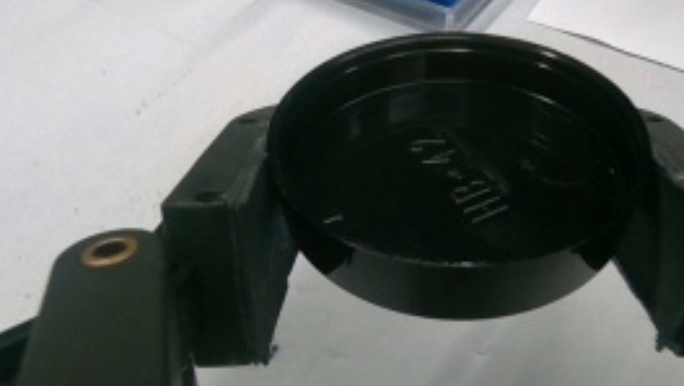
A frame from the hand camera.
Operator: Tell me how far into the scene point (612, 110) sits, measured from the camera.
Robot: 9.8 centimeters.
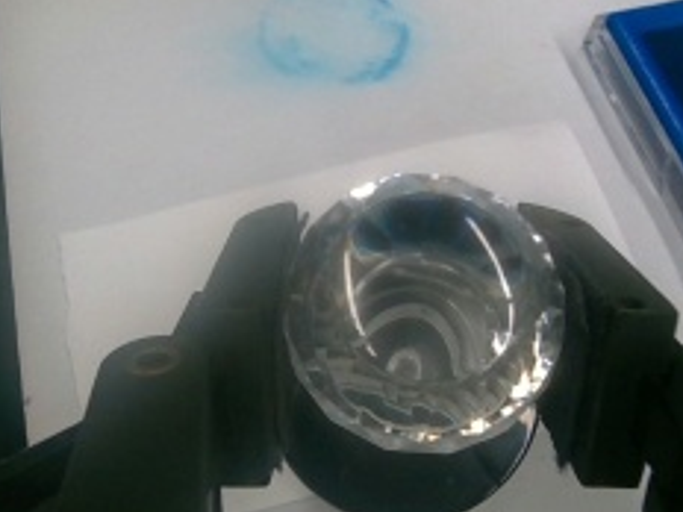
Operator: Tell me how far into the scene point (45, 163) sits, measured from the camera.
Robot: 18.7 centimeters.
